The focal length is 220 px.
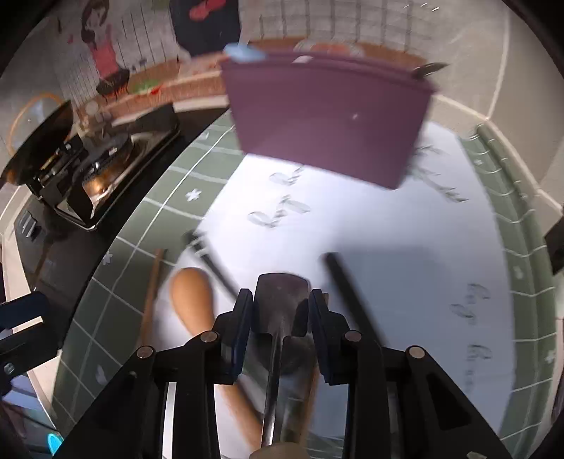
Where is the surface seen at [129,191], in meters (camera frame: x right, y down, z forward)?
(-0.183, -0.059, 0.210)

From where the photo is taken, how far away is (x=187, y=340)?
4.80 inches

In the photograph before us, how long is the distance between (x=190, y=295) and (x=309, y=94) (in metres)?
0.17

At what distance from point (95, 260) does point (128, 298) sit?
0.07 metres

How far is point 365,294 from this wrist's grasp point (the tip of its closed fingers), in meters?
0.06

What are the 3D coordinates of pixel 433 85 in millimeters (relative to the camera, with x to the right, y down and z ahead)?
(116, -117, 101)

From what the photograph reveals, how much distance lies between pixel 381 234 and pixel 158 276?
17.8 cm

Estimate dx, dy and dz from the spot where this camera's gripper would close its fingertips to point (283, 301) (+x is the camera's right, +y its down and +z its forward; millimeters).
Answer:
(0, -3, -12)

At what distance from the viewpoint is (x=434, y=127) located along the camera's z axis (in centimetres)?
26.1

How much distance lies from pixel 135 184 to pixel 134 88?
448 mm

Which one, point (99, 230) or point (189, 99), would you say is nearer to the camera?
point (99, 230)

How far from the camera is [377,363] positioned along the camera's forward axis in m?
0.06

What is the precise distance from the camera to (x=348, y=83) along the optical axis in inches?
4.74

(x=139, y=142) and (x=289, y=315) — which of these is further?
(x=139, y=142)

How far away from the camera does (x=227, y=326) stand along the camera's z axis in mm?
86

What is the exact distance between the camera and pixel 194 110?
0.33m

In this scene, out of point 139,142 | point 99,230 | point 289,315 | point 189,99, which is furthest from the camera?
point 189,99

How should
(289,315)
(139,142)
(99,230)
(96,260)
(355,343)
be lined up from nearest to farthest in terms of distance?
(355,343), (289,315), (96,260), (99,230), (139,142)

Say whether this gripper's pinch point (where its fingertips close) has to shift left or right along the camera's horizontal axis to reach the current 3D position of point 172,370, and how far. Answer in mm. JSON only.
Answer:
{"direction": "left", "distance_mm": 41}

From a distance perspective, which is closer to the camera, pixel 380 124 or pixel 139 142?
pixel 380 124

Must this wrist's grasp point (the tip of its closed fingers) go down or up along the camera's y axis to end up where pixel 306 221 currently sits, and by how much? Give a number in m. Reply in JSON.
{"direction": "up", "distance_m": 0.051}

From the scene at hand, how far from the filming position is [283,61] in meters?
0.12

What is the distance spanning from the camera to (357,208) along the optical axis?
0.17 meters

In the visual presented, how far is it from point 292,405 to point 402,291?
0.10 metres

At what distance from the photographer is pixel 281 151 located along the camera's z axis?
0.672 feet

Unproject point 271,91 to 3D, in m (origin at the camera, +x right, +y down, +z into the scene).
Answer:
(-0.008, -0.124, 0.151)

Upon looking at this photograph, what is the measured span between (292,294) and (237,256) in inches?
2.18
